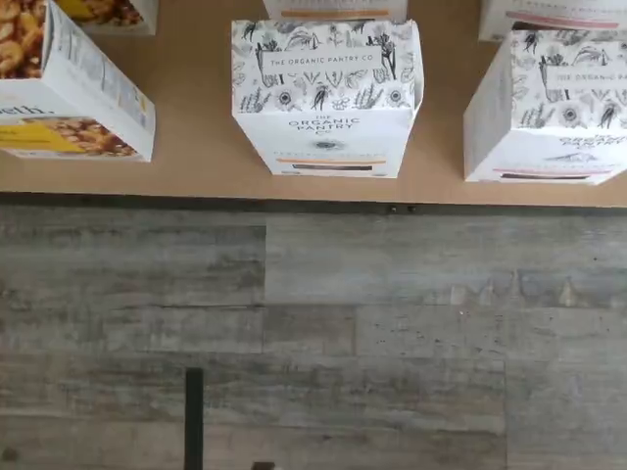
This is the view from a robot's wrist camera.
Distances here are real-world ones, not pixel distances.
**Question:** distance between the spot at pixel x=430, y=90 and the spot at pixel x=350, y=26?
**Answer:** approx 20.6 cm

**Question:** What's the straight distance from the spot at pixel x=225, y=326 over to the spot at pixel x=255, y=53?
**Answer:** Best guess: 32.4 cm.

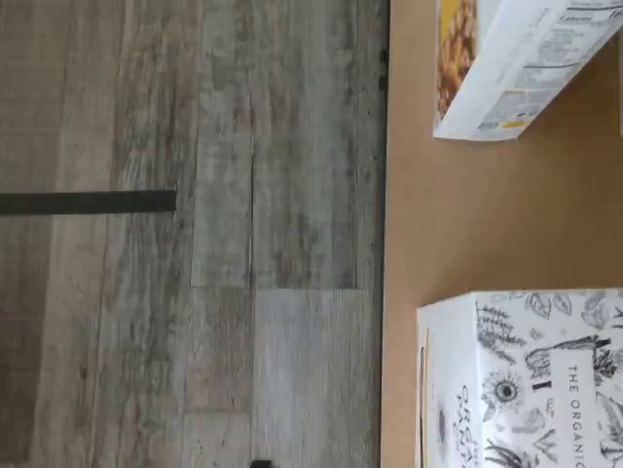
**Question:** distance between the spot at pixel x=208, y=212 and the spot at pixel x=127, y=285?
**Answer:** approx 8.9 cm

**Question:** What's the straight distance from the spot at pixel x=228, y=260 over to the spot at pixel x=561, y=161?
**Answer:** Best guess: 26.1 cm.

